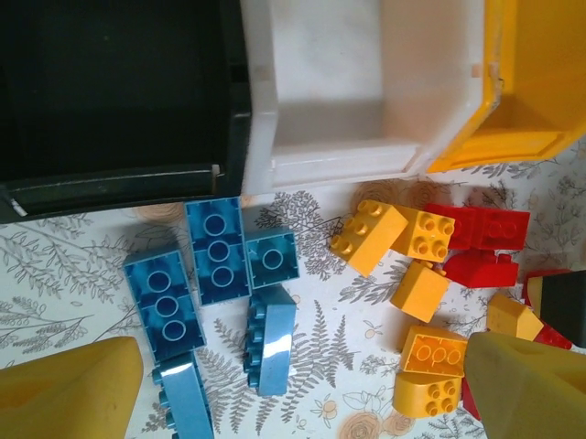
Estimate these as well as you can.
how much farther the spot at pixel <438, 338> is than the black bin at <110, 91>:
0.082 metres
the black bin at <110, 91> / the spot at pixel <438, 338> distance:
0.282 metres
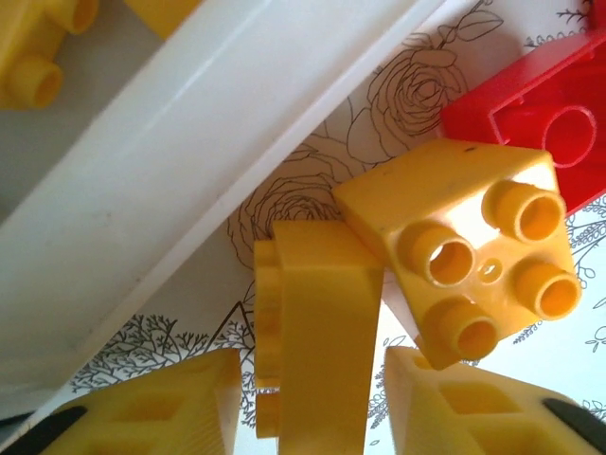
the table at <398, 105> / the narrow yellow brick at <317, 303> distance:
0.055 metres
